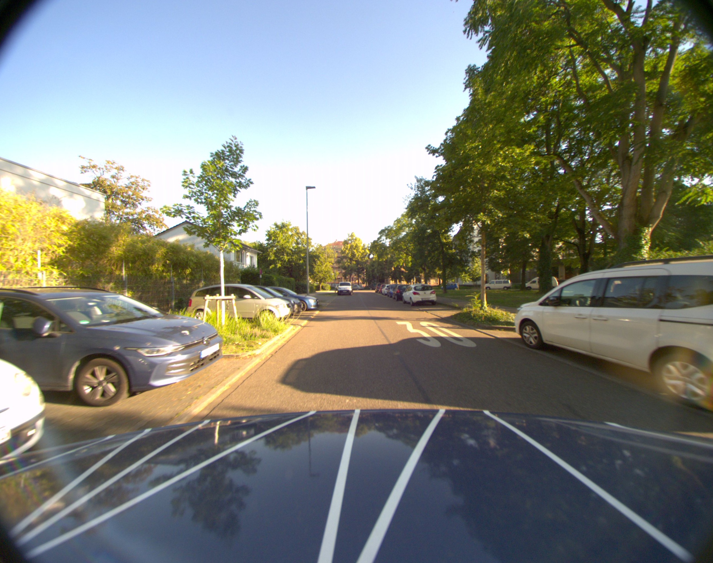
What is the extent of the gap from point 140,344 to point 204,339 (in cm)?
94

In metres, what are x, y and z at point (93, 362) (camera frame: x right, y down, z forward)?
(-3.25, 0.96, 3.08)

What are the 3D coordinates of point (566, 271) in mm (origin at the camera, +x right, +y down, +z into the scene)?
(46125, -2885, 55445)

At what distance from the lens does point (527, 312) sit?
5967 mm

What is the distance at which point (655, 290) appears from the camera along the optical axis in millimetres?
3487

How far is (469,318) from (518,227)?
3.68 m

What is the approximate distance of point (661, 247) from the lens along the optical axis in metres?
13.9

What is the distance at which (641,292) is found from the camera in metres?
3.55

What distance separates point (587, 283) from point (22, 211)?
45.3 ft

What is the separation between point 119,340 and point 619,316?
7342 mm

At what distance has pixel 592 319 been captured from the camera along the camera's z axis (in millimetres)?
4210

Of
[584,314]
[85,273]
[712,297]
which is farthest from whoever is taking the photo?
[85,273]

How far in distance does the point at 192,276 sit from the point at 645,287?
16942 mm

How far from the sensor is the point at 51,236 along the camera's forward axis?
23.8ft

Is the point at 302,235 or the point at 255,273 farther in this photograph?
the point at 302,235

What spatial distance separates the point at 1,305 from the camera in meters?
3.34

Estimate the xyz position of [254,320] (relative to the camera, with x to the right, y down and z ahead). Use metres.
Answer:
(-3.78, 1.31, 9.12)

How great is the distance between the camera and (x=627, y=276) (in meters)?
3.91

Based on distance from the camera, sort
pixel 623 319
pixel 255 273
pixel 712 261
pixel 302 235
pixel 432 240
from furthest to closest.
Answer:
pixel 302 235, pixel 432 240, pixel 255 273, pixel 712 261, pixel 623 319

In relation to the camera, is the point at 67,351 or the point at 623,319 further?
the point at 623,319

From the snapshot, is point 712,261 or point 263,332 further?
point 712,261

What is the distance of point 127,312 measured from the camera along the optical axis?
449 cm

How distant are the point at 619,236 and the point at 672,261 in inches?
86.9
